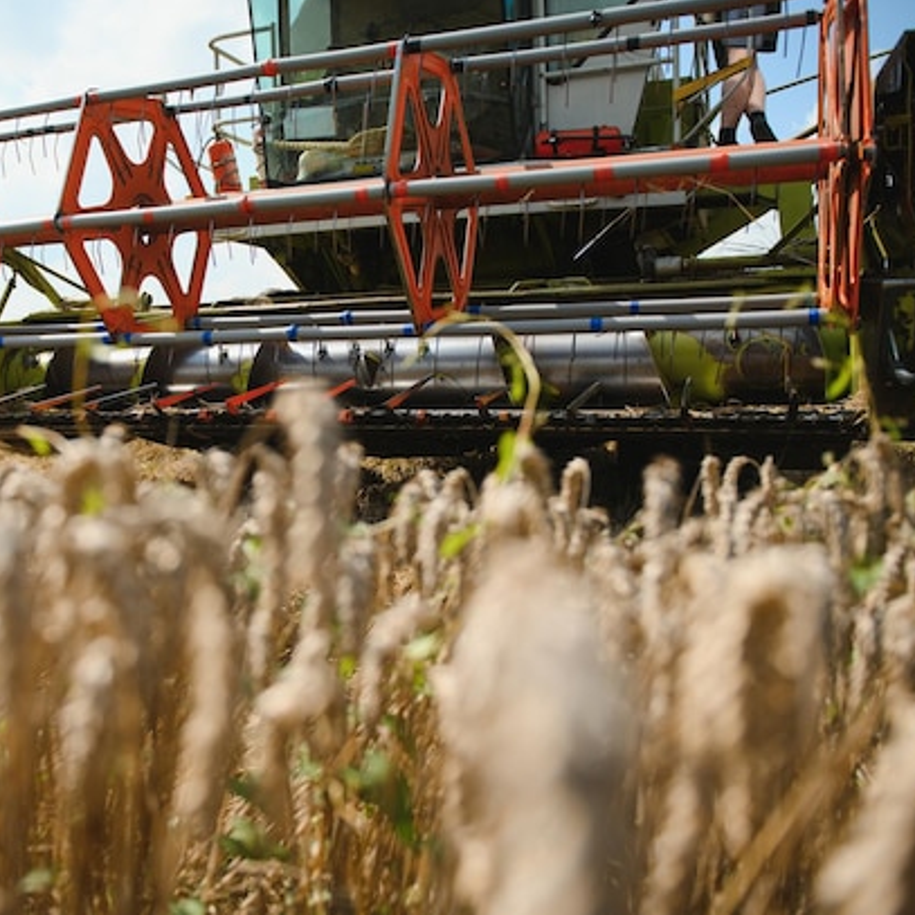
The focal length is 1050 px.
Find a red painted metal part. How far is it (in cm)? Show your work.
Pixel: (421, 169)
Opposite edges: (421, 52), (437, 320)
Span in the image = sqrt((437 - 421)**2 + (320 - 52)**2) = 268 px
Real span ~ 100.0 cm
Distance = focal length * real span / span in the image = 1050 * 100.0 / 268 = 391.8 cm
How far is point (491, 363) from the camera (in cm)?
362.7
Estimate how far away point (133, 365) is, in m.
4.129
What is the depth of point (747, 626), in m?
0.866
